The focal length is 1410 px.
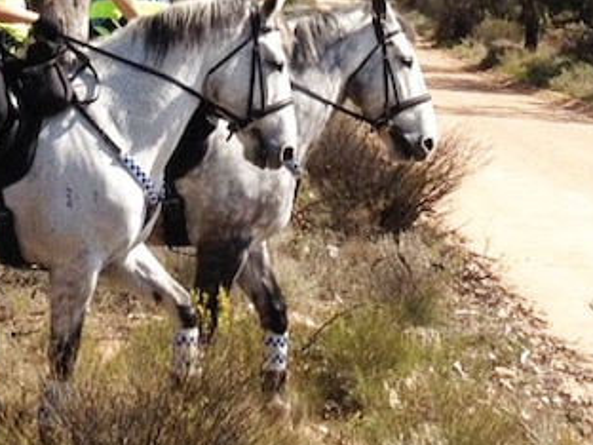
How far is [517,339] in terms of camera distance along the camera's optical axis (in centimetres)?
1008

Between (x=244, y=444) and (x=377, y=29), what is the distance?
3.26 metres

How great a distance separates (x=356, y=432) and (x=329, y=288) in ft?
11.8

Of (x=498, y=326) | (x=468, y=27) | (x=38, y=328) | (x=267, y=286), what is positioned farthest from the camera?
(x=468, y=27)

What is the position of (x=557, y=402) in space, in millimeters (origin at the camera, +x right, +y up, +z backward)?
(1503, -1036, -8673)

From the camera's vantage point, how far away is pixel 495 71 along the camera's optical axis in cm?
3977

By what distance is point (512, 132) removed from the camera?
23.8 metres

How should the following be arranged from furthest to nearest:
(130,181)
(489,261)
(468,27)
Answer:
(468,27) > (489,261) > (130,181)

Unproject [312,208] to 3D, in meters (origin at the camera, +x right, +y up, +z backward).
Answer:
(0.14, 0.13, -13.19)

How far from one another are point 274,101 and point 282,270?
399cm

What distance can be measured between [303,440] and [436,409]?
0.87 meters

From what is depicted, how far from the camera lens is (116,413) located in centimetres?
511

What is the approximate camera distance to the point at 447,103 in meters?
28.7

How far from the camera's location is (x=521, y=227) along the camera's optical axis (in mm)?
14728

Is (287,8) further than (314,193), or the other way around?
(314,193)

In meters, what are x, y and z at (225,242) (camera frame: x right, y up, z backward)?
(-0.37, -0.10, -7.34)

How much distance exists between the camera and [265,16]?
266 inches

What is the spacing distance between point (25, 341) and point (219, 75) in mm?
2557

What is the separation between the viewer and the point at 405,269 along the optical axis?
1024 centimetres

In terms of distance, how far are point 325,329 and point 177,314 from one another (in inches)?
66.9

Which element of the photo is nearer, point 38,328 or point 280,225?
point 280,225

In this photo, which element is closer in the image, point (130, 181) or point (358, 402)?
point (130, 181)

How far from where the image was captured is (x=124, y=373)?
6.60m
